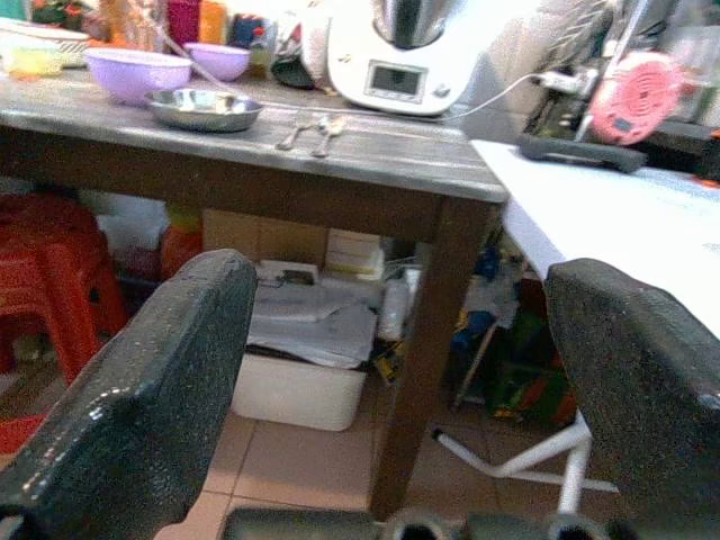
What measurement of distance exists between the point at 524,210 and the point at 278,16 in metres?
0.888

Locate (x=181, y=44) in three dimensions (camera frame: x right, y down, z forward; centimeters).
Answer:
(-42.3, -51.8, 107.4)

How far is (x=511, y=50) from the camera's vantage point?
1.137 m

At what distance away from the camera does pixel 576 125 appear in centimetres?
86.5

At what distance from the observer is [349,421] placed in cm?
111.5

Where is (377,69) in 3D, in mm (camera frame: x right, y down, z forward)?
(33, -384, 899)

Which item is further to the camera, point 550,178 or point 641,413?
point 550,178

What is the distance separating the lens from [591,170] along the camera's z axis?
2.484ft

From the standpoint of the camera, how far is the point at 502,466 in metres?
0.865

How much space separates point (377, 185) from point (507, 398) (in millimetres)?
776

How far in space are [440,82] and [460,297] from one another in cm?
46.6

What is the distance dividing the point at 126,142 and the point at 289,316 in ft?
1.830

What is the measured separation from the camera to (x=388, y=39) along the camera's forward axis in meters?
0.914

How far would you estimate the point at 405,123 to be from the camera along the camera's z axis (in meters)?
0.872

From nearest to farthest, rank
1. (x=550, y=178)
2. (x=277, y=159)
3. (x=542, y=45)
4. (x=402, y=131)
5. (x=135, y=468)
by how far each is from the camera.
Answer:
1. (x=135, y=468)
2. (x=277, y=159)
3. (x=550, y=178)
4. (x=402, y=131)
5. (x=542, y=45)

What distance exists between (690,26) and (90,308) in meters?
1.311

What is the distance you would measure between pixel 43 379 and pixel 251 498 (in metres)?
0.626

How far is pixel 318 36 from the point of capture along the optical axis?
1.072 meters

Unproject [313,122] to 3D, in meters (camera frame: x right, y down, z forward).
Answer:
(-0.077, -0.230, 0.740)

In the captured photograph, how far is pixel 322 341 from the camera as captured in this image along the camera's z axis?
1.000 metres

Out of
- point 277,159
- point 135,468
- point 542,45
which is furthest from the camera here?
point 542,45

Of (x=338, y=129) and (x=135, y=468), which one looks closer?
(x=135, y=468)

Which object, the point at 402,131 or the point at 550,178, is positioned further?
the point at 402,131
